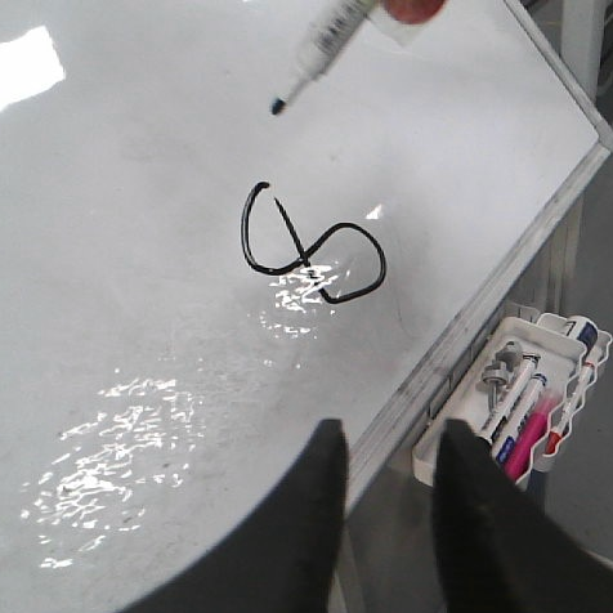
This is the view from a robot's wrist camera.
Input: Is the closest approach of the TCP's axis to the marker at column 341, row 18 within 2 in?
Output: No.
Input: Please estimate how far the marker at column 341, row 18 lies ahead of the gripper tips along its pointing axis.
Output: 6.4 in.
